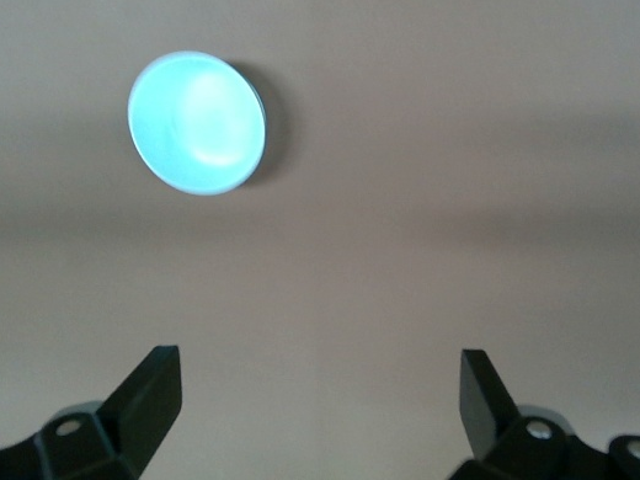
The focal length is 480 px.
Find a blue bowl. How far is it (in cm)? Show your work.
Location: (196, 124)
Endpoints: (144, 70), (251, 177)
Span in the image = sqrt((251 - 144)^2 + (177 - 70)^2) = 151 px
Actual span ≈ 12.9 cm
Distance = focal length * actual span / span in the image = 480 * 12.9 / 151 = 41.0 cm
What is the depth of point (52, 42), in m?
0.44
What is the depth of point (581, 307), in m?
0.47
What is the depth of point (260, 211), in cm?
47.5
